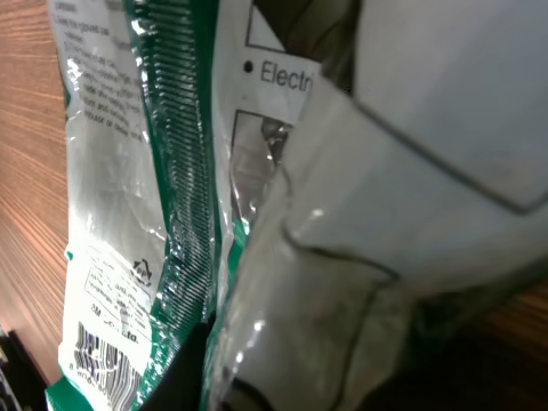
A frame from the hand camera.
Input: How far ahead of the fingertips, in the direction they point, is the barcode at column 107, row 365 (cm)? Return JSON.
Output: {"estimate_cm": 2.7}
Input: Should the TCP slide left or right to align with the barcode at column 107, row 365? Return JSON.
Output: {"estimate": "left"}
